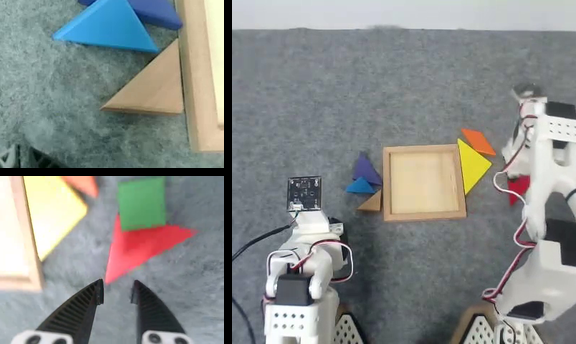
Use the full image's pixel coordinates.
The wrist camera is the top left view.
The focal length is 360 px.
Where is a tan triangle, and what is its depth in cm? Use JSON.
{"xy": [153, 89], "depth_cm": 15.4}
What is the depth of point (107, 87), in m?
0.154
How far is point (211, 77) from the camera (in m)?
0.156
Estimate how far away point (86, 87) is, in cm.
15.3
